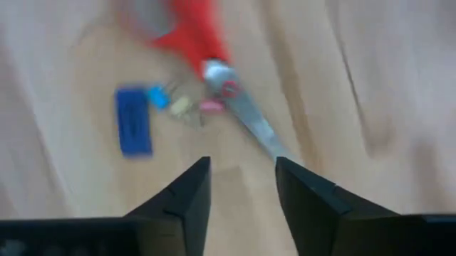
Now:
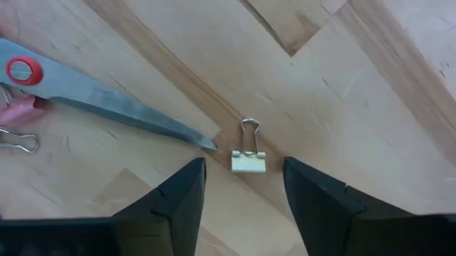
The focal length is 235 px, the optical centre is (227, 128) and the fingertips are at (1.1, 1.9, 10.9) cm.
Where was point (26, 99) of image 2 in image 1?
[221, 103]
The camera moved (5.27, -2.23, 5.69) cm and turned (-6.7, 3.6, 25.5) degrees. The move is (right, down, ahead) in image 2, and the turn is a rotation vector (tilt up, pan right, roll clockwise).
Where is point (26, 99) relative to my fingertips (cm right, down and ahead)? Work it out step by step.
In image 1: (221, 103)
Lens distortion: small
Corrected for the turn = (221, 103) rotated by (6.7, -3.6, -25.5) degrees = (190, 84)
Disparity in x = 190 - 26 = 164 px
Pixels from centre = 190 - 227 = -37 px
Depth = (focal length * move right - pixels from centre * move ahead) / disparity = (235 * 5.27 - (-37) * 5.69) / 164 = (1238.45 - (-210.53)) / 164 = 1448.98 / 164 = 8.8 cm
Right of the camera = (x - centre x) * depth / focal length = (26 - 227) * 8.8 / 235 = -7.5 cm
Down from the camera = (y - centre y) * depth / focal length = (99 - 128) * 8.8 / 235 = -1.1 cm
Offset = (right, down, depth) - fingertips = (-7.5, -1.1, 8.8) - (1.1, 1.9, 10.9) = (-8.6, -3.0, -2.1) cm
Between the fingers? no
